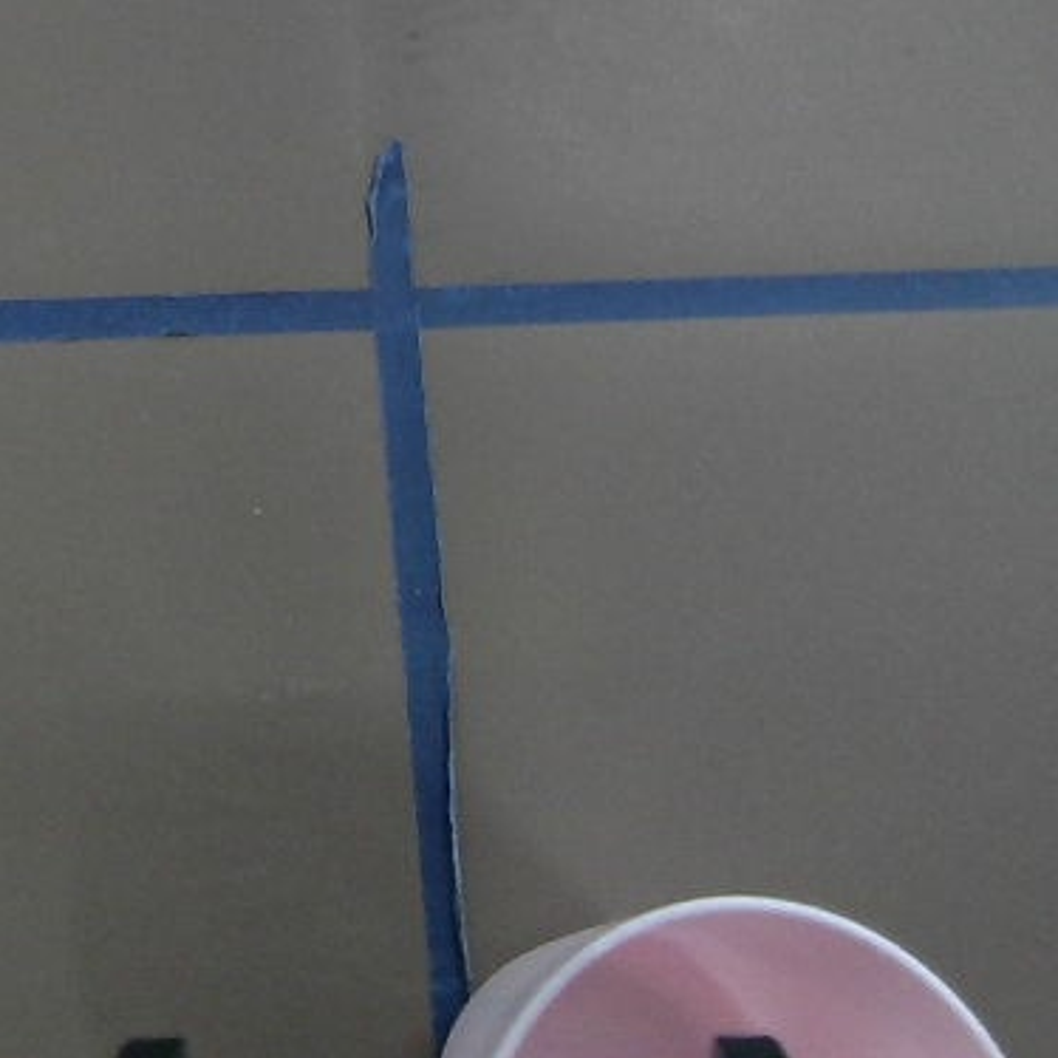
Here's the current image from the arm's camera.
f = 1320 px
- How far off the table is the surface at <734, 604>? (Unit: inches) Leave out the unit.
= 0.0
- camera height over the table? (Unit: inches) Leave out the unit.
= 10.5
